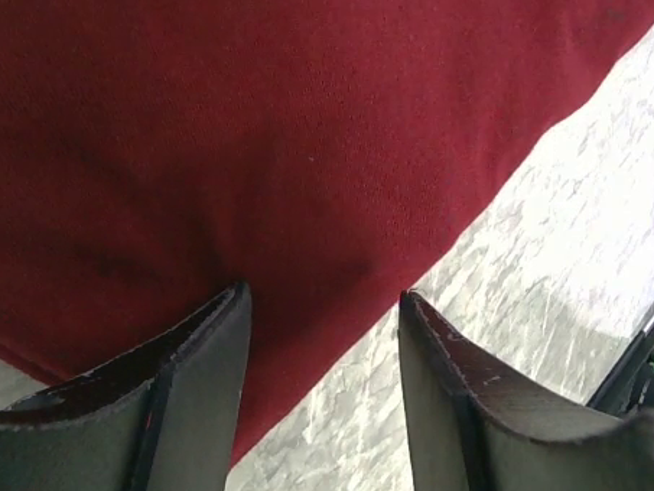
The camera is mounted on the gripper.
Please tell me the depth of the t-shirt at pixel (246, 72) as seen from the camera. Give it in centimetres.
12.1 centimetres.
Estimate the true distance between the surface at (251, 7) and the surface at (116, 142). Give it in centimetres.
4.0 centimetres.
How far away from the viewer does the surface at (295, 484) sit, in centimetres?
21.1 centimetres.
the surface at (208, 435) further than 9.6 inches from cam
No.
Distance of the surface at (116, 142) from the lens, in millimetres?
107 millimetres.
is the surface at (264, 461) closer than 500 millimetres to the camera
Yes.
